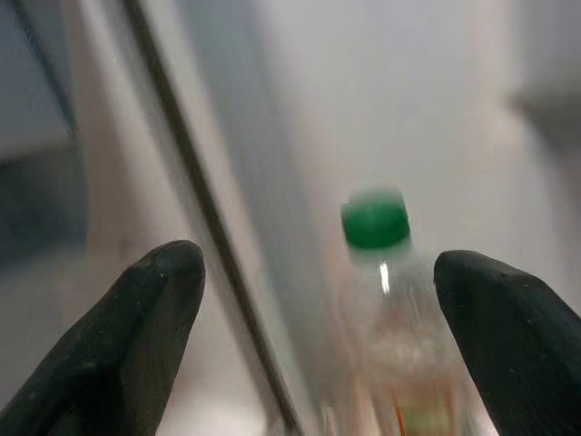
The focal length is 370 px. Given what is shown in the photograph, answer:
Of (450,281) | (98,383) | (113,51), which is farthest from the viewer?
(113,51)

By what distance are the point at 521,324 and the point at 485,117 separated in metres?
0.16

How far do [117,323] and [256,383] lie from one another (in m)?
0.26

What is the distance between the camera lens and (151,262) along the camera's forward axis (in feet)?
0.26

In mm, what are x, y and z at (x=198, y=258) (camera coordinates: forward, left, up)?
(93, 24, -10)

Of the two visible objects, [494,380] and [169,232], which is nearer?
[494,380]

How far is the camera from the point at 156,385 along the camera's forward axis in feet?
0.24

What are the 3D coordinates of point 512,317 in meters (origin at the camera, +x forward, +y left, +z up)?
(0.069, -0.041, -0.019)

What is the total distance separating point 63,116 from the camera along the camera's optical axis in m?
0.27

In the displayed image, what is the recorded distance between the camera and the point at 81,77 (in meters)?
0.24

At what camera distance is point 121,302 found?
67 millimetres

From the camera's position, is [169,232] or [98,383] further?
[169,232]

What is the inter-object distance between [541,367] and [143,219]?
0.26 meters

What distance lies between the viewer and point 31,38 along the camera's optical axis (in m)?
0.25

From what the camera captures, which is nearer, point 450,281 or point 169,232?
point 450,281

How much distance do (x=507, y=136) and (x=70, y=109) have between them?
28.2 cm

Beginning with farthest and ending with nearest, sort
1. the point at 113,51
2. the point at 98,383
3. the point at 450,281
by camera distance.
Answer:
the point at 113,51 > the point at 450,281 > the point at 98,383

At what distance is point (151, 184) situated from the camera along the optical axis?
0.25m

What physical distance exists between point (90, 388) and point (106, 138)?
234 millimetres

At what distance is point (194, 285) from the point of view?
89 mm

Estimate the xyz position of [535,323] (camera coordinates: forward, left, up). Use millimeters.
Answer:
(64, -42, -18)

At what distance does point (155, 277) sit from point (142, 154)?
19.3 cm

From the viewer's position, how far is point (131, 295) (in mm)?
68
